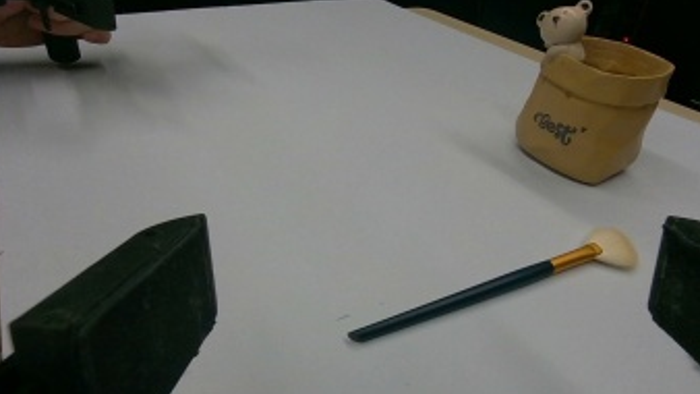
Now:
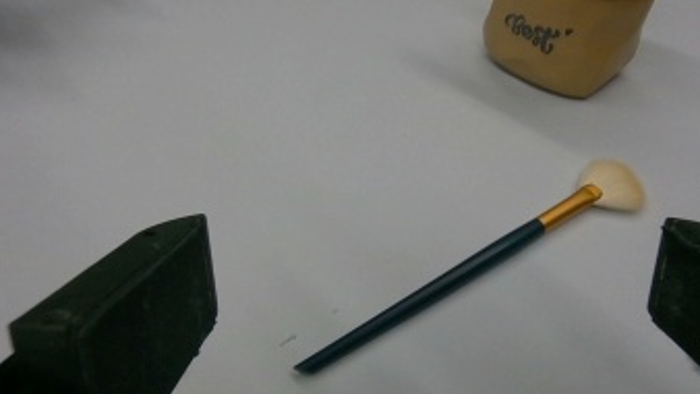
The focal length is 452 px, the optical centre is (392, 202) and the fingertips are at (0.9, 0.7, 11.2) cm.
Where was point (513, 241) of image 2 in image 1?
[528, 273]
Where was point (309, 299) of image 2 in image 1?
[361, 292]
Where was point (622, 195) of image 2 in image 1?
[619, 255]
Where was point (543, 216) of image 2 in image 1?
[553, 259]
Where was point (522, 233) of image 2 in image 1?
[536, 269]
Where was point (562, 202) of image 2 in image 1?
[569, 252]
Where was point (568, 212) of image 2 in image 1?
[573, 260]
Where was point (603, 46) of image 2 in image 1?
[610, 144]
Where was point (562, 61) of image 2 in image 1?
[577, 152]
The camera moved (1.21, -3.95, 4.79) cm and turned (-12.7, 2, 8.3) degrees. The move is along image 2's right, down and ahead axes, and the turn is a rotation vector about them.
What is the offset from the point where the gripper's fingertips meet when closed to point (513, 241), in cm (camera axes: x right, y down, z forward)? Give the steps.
Same point in image 1: (528, 273)
Lens distortion: small
With the camera's turn undone = (528, 273) rotated by (12.7, -2, -8.3) degrees = (512, 153)
Disparity in y = 153 − 241 = -88 px
Pixels from centre = 153 − 202 = -49 px
Depth = (focal length × move down − pixels from centre × move ahead) / disparity = (452 × (-3.95) − (-49) × 4.79) / (-88) = (-1785.4 − (-234.71)) / (-88) = -1550.69 / (-88) = 17.6 cm
Right of the camera = (x − centre x) × depth / focal length = (513 − 392) × 17.6 / 452 = 4.7 cm
Down from the camera = (y − centre y) × depth / focal length = (241 − 202) × 17.6 / 452 = 1.5 cm
From the fingertips = (right, down, depth) − fingertips = (4.7, 1.5, 17.6) − (0.9, 0.7, 11.2) = (3.8, 0.8, 6.4) cm
Would closing now pinch that exact spot? no
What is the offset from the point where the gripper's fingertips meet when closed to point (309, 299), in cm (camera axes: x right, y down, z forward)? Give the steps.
Same point in image 1: (361, 292)
Lens distortion: small
With the camera's turn undone = (361, 292) rotated by (12.7, -2, -8.3) degrees = (352, 196)
Disparity in y = 196 − 299 = -103 px
Pixels from centre = 196 − 202 = -6 px
Depth = (focal length × move down − pixels from centre × move ahead) / disparity = (452 × (-3.95) − (-6) × 4.79) / (-103) = (-1785.4 − (-28.74)) / (-103) = -1756.66 / (-103) = 17.1 cm
Right of the camera = (x − centre x) × depth / focal length = (309 − 392) × 17.1 / 452 = -3.1 cm
Down from the camera = (y − centre y) × depth / focal length = (299 − 202) × 17.1 / 452 = 3.7 cm
From the fingertips = (right, down, depth) − fingertips = (-3.1, 3.7, 17.1) − (0.9, 0.7, 11.2) = (-4.0, 3.0, 5.9) cm
Would closing now pinch that exact spot? no
